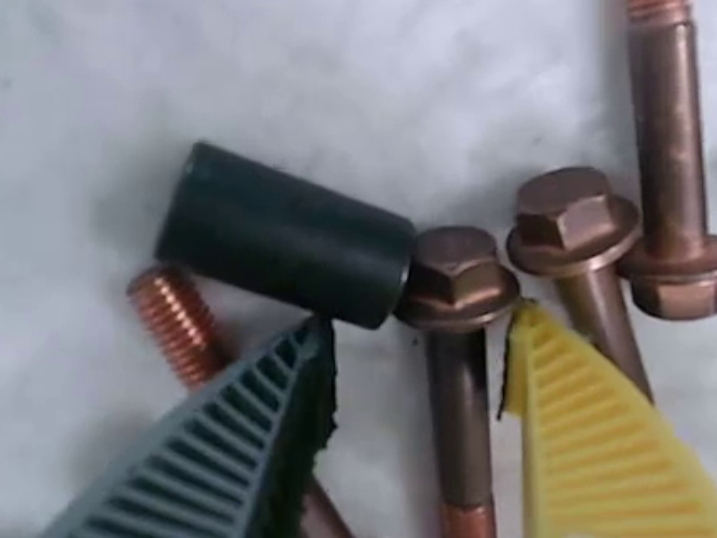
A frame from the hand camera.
### Edge to edge, how wide is the black sleeve at (282, 233)? Answer in a sentence.
From the image, the width of the black sleeve at (282, 233) is estimated at 1.9 cm.

### In the real world, how long is the black sleeve at (282, 233)? Answer in a sentence.
The actual length of the black sleeve at (282, 233) is close to 3.6 cm.

### What's the z-distance of the black sleeve at (282, 233) from the camera? Answer in a sentence.
The depth of the black sleeve at (282, 233) is 10.9 cm.

### If I'm looking through this camera, how far away is the copper bolt at (458, 381)? Answer in a sentence.
The estimated depth of the copper bolt at (458, 381) from the camera is 12.6 cm.

